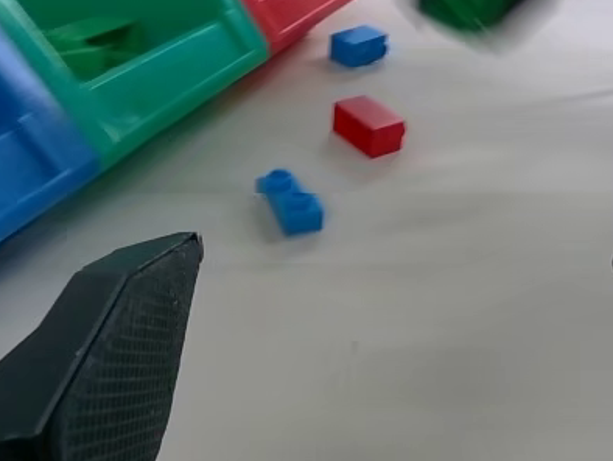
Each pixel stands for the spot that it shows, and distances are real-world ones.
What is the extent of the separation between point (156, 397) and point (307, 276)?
0.143 metres

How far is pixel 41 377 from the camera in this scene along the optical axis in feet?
0.209

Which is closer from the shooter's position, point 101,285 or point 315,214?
point 101,285

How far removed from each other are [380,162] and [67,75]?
0.136 metres

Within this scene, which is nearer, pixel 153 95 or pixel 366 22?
pixel 153 95

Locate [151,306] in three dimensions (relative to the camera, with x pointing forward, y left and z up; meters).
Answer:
(0.081, 0.020, -0.010)

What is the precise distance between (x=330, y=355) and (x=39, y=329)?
0.132 meters

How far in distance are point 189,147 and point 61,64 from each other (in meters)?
0.082

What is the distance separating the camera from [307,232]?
0.242 metres

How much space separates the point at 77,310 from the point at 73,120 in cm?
15.6

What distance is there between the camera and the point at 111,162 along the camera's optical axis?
223 millimetres

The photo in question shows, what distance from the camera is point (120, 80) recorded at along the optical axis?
236 mm

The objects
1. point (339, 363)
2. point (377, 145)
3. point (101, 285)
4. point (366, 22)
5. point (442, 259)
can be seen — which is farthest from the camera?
point (366, 22)

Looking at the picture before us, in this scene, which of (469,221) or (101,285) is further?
(469,221)

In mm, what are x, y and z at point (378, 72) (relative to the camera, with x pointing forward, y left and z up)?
(370, -44, 96)

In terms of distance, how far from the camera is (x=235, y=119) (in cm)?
31.4

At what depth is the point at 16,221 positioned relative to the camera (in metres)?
0.193

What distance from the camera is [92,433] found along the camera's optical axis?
6.6 centimetres

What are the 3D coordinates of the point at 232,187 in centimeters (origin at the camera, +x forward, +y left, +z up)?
(26.6, 3.1, 1.8)

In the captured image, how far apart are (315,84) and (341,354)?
0.199 metres

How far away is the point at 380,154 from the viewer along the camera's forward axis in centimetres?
28.9

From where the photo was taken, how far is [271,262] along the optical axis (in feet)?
0.751

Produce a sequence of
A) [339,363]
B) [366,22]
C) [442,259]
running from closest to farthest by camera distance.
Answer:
[339,363], [442,259], [366,22]
